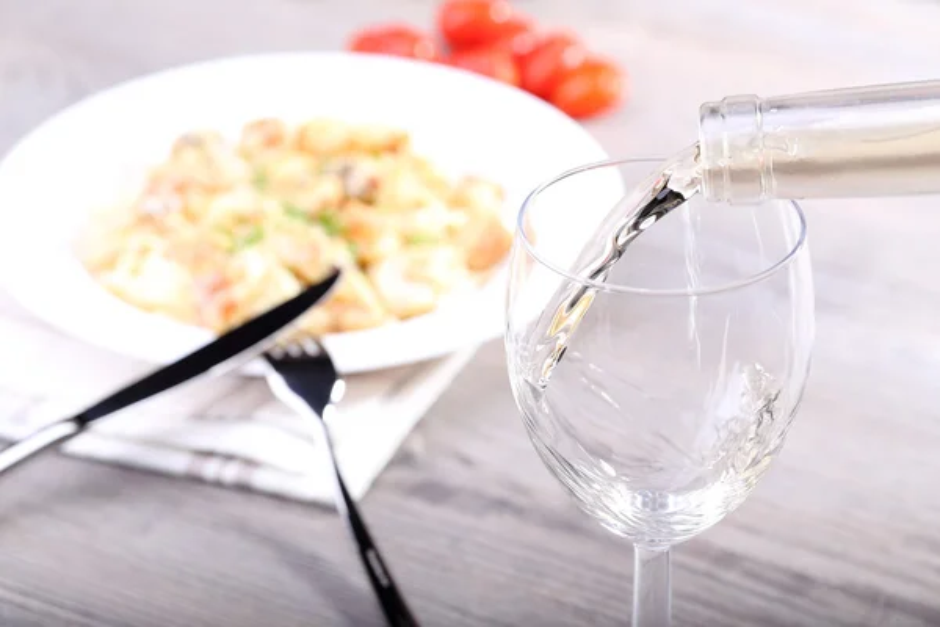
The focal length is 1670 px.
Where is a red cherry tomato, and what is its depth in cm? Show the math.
Position in the image: (395, 41)
Edges: (351, 38), (436, 47)
Size in the image = sqrt((436 - 351)^2 + (47 - 38)^2) = 85 px
Actual size: about 4.2 cm
Depth = focal length * actual size / size in the image = 1670 * 4.2 / 85 = 82.5 cm
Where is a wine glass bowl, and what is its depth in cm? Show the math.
Position in the image: (657, 350)
Edges: (644, 162), (672, 544)
Size in the image = sqrt((672 - 644)^2 + (544 - 162)^2) = 383 px
Actual size: about 9.9 cm
Depth = focal length * actual size / size in the image = 1670 * 9.9 / 383 = 43.2 cm
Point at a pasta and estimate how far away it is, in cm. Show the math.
Position in the image: (296, 229)
Edges: (86, 235), (500, 220)
Size in the image = sqrt((500 - 86)^2 + (235 - 220)^2) = 414 px
Actual size: about 16.5 cm
Depth = focal length * actual size / size in the image = 1670 * 16.5 / 414 = 66.6 cm
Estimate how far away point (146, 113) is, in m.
0.738
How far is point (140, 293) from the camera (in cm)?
61.1
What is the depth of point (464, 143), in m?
0.739
